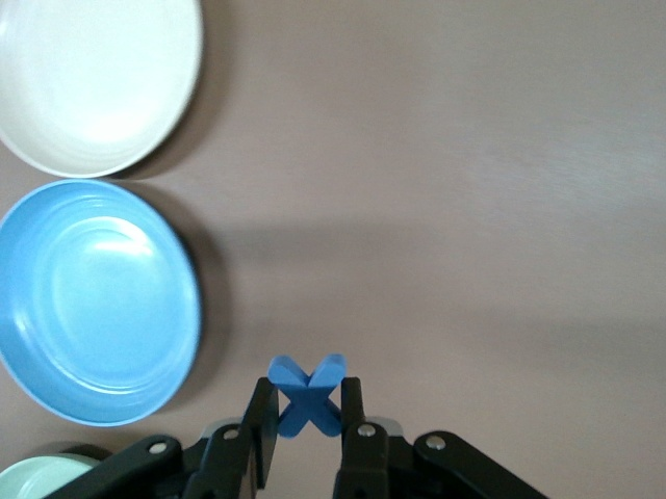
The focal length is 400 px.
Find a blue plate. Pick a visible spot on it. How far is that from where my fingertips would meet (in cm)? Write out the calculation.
Where the fingertips would meet: pixel (308, 397), depth ≈ 16.4 cm
Blue plate: pixel (100, 314), depth ≈ 34.4 cm
Forward = object depth - fingertip depth = 34.4 - 16.4 = 18.0 cm
Right of the fingertips ≈ -19.1 cm
Down from the fingertips ≈ -0.5 cm
Total distance = √(forward² + right² + down²) = √(18.0² + (-19.1)² + (-0.5)²) = 26.2 cm
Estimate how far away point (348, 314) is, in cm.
30.1
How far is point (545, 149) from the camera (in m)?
0.261
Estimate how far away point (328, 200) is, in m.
0.295
